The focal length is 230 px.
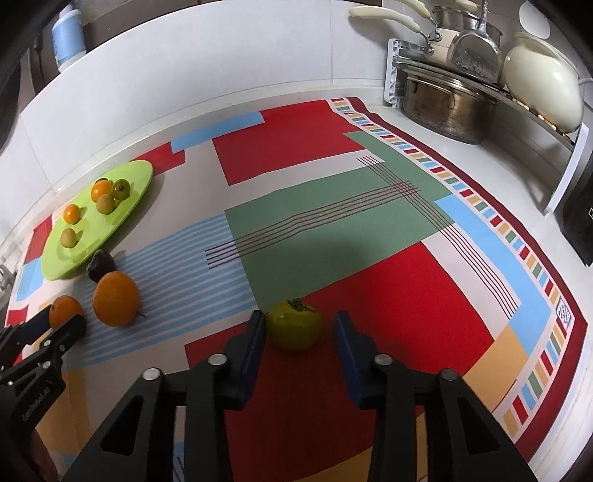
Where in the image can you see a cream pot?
(541, 85)

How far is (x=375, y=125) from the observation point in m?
0.32

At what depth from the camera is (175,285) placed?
0.15 meters

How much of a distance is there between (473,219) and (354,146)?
0.556ft

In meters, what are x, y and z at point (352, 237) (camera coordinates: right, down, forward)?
(0.040, -0.013, 0.170)

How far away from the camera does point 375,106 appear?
39.3cm

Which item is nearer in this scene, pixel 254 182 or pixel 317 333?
pixel 317 333

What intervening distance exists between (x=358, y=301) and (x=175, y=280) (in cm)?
13.2

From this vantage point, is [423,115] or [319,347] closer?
[319,347]

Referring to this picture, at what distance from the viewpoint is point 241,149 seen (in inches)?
10.70

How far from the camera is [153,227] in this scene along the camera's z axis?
0.633 ft

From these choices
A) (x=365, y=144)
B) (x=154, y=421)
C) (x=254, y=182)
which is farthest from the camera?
(x=365, y=144)

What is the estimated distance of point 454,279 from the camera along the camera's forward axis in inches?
5.57

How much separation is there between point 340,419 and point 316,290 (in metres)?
0.08

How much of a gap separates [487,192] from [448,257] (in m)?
0.16

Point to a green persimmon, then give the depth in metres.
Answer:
(294,325), 0.108 metres

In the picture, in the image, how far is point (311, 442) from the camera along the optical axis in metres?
0.09

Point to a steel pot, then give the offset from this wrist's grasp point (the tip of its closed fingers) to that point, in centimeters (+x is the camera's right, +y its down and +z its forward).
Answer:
[445, 99], offset (24.4, -29.8, 13.0)

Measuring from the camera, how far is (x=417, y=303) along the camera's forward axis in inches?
5.25

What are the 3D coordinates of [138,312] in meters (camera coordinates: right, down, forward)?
(-0.121, 0.043, 0.136)

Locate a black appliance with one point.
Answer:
[581,223]
